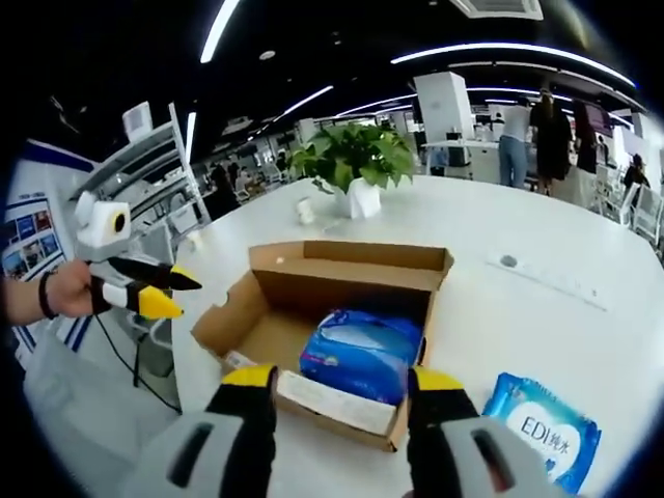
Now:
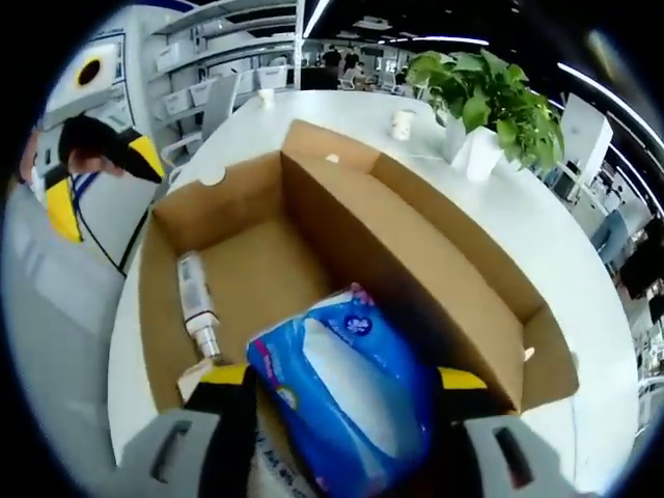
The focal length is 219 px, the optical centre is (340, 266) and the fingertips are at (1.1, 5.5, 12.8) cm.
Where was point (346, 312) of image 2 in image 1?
[334, 318]
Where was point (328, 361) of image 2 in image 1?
[341, 332]
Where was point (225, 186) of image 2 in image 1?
[231, 303]
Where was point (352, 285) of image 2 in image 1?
[330, 311]
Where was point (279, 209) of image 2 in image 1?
[268, 306]
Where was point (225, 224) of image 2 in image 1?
[240, 328]
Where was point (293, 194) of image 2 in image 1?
[272, 293]
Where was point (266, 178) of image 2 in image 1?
[253, 289]
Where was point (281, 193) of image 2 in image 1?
[264, 296]
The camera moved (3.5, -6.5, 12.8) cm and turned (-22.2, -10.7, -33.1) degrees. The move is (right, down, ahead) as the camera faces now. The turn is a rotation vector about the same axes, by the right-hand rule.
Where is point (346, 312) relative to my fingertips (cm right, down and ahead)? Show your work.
In image 1: (334, 318)
Lens distortion: small
With the camera's turn undone = (334, 318) rotated by (22.2, 10.7, 33.1) degrees = (370, 236)
Shift in y = 236 − 312 = -76 px
Pixels from centre = 236 − 266 = -30 px
Depth = (focal length × move down − pixels from centre × move ahead) ÷ shift = (219 × (-6.5) − (-30) × 12.8) ÷ (-76) = (-1423.5 − (-384)) ÷ (-76) = -1039.5 ÷ (-76) = 13.7 cm
Right of the camera = (x − centre x) × depth ÷ focal length = (346 − 340) × 13.7 ÷ 219 = 0.4 cm
Down from the camera = (y − centre y) × depth ÷ focal length = (312 − 266) × 13.7 ÷ 219 = 2.9 cm
Offset = (right, down, depth) − fingertips = (0.4, 2.9, 13.7) − (1.1, 5.5, 12.8) = (-0.7, -2.6, 0.9) cm
Would closing now pinch that exact spot? no
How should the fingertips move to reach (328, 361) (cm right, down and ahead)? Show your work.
In image 1: (341, 332)
Lens distortion: small
With the camera's turn undone = (341, 332) rotated by (22.2, 10.7, 33.1) degrees = (368, 251)
Shift in y = 251 − 361 = -110 px
Pixels from centre = 251 − 266 = -15 px
Depth = (focal length × move down − pixels from centre × move ahead) ÷ shift = (219 × (-6.5) − (-15) × 12.8) ÷ (-110) = (-1423.5 − (-192)) ÷ (-110) = -1231.5 ÷ (-110) = 11.2 cm
Right of the camera ≈ -0.7 cm
Down from the camera ≈ 5.2 cm
Offset = (right, down, depth) − fingertips = (-0.7, 5.2, 11.2) − (1.1, 5.5, 12.8) = (-1.8, -0.3, -1.6) cm
Would closing now pinch that exact spot? yes
